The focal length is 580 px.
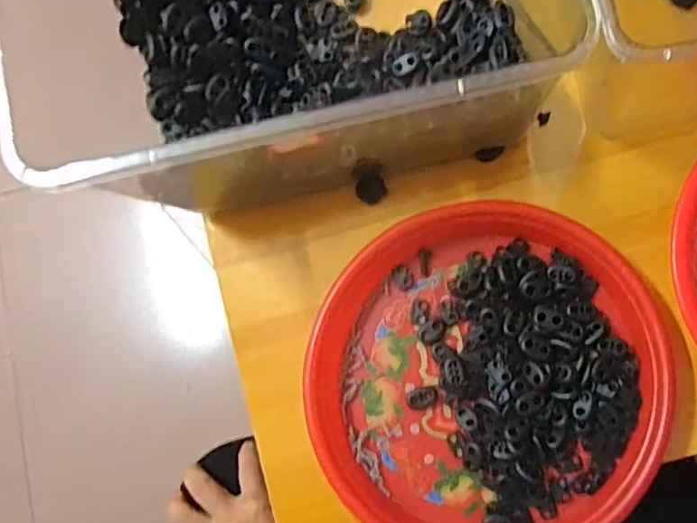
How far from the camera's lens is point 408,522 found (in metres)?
0.372

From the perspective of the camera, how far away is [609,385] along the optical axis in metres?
0.362

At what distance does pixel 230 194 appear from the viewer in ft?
1.470

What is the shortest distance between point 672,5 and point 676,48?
0.031 meters

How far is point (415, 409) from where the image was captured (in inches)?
15.59

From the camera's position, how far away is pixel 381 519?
368 millimetres

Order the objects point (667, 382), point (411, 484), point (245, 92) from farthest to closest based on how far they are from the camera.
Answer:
point (245, 92) → point (411, 484) → point (667, 382)

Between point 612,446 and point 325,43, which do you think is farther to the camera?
point 325,43

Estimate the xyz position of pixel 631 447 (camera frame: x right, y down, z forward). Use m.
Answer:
(0.190, 0.125, 0.353)

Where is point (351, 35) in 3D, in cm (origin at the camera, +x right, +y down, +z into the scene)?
(0.7, -16.4, 46.1)

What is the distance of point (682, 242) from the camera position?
359mm

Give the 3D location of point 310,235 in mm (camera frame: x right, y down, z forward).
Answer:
(-24, -17, 443)

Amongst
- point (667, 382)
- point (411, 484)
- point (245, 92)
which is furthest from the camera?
point (245, 92)

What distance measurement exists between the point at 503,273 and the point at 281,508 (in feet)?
0.729

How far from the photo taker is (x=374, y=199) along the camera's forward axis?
0.436m

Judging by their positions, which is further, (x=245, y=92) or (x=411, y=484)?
(x=245, y=92)

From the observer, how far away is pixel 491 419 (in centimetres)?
37.2

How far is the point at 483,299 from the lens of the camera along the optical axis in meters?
0.399

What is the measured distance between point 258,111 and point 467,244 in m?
0.169

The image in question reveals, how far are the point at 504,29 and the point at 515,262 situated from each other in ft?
0.509

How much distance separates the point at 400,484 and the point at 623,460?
6.04 inches

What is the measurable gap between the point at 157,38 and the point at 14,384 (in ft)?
2.700

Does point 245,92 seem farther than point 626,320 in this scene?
Yes
